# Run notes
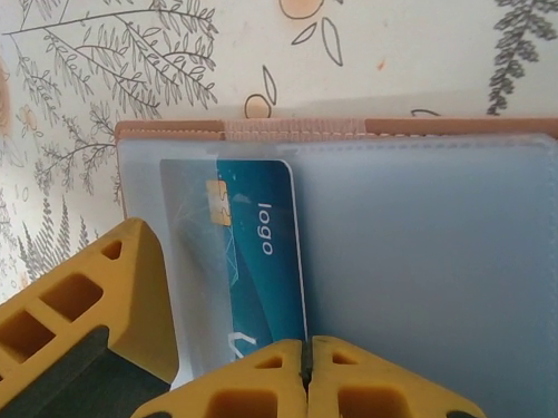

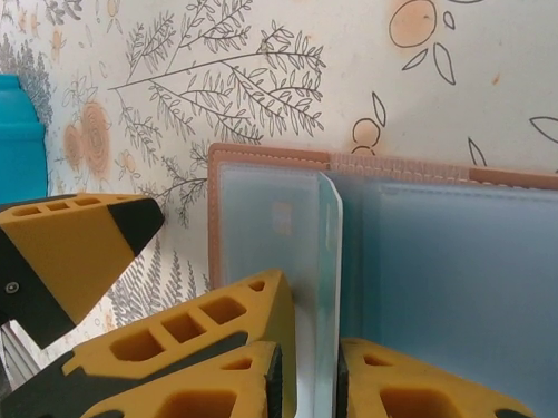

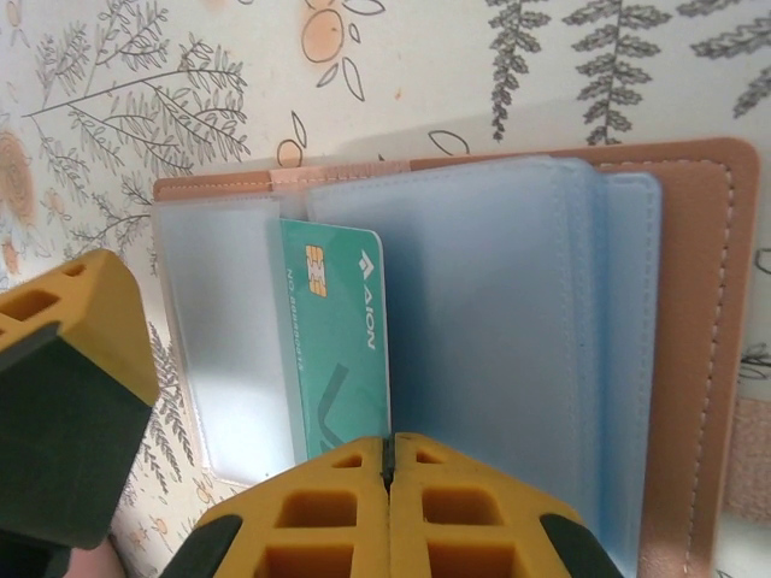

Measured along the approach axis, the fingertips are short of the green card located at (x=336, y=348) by two centimetres.
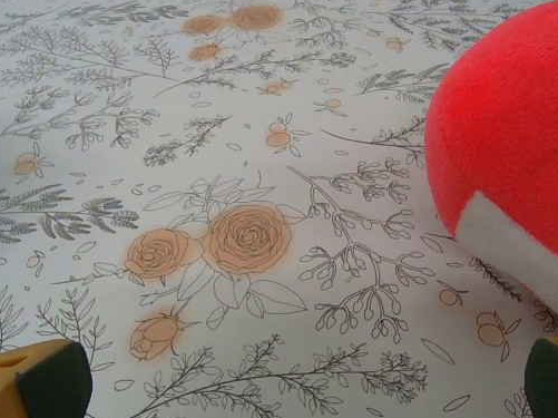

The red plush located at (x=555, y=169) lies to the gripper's right.
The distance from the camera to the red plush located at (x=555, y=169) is twelve centimetres.
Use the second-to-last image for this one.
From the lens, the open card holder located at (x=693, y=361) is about eight centimetres away.
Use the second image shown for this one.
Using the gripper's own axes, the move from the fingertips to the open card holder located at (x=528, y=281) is five centimetres right, two centimetres up and one centimetre forward.
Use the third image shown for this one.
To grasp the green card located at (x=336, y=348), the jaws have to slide left.
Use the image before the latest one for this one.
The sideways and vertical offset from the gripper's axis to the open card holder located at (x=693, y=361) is five centimetres right and three centimetres up.
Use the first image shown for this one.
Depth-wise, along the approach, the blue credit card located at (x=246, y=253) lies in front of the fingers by two centimetres.
